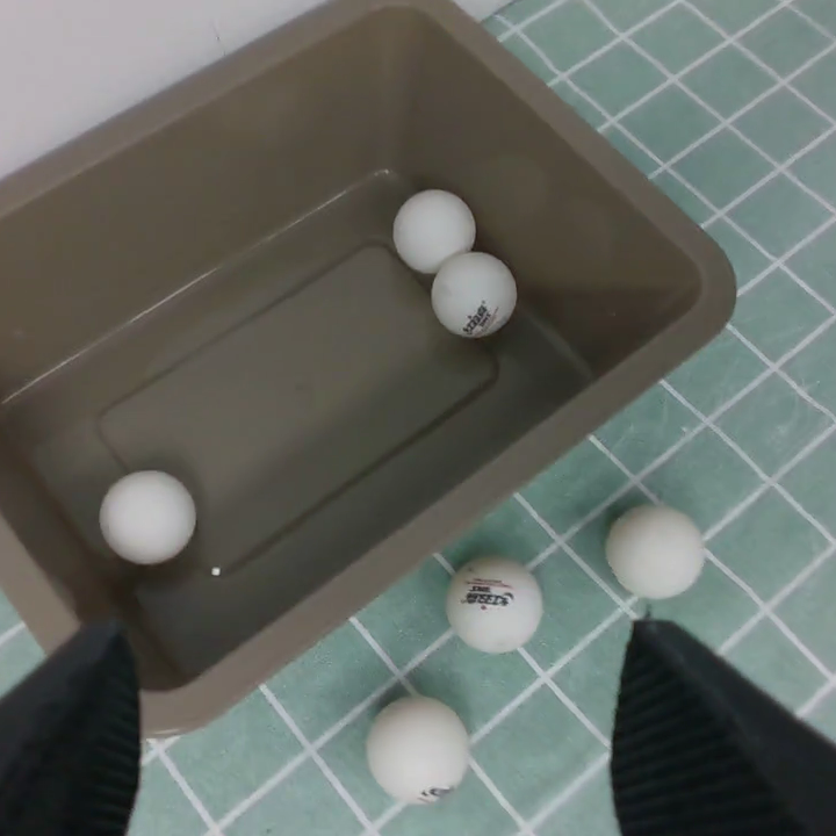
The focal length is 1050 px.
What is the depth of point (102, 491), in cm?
47.6
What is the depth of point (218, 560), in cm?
46.4
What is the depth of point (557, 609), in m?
0.46
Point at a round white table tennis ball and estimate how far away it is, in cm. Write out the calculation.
Position in the image: (420, 739)
Endpoints: (367, 750), (468, 750)
Apparent span = 468 - 367 = 101 px
Physical span: about 3.9 cm
Distance = focal length * physical span / apparent span = 1050 * 3.9 / 101 = 40.5 cm
